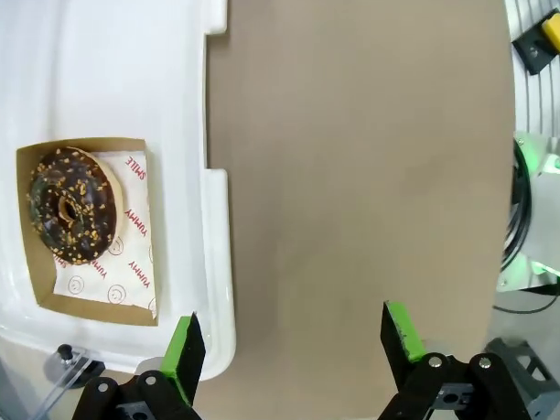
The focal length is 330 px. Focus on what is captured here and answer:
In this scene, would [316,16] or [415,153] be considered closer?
[316,16]

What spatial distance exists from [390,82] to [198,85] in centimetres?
14.7

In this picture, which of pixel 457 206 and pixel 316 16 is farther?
pixel 457 206

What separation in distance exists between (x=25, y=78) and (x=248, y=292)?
0.290 meters

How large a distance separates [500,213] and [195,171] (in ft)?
0.886

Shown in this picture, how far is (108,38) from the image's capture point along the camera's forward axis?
0.222 metres

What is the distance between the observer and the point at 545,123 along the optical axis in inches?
14.79

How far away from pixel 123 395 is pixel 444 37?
0.315 m

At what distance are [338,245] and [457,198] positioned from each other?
11.2 centimetres

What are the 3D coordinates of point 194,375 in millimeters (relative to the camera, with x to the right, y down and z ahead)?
(-34, 65, 117)

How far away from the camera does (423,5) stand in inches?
8.85

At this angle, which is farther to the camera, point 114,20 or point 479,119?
point 479,119

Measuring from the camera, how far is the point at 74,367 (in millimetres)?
230

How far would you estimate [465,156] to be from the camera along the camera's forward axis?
24.9cm

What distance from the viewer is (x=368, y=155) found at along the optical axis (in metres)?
0.249

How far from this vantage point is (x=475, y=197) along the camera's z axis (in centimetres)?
25.6

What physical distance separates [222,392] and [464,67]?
374 millimetres

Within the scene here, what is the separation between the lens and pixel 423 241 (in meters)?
0.262

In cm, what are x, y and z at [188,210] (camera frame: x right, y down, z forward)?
(-6.9, 0.1, 24.5)

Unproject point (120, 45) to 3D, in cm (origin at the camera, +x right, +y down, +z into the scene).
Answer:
(-12.9, -13.4, 22.4)

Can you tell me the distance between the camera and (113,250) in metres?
0.256
